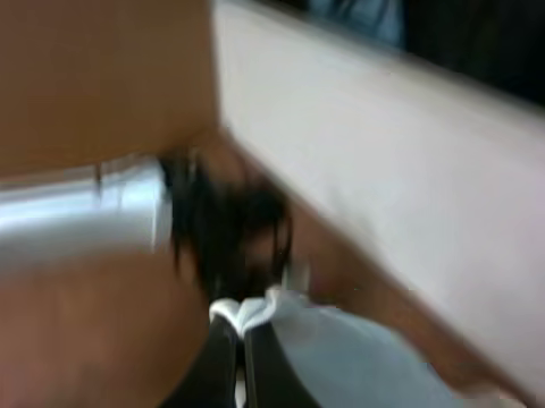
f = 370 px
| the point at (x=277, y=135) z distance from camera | 90.1cm. |
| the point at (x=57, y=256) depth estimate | 30.8cm. |
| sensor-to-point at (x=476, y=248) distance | 58.1cm. |
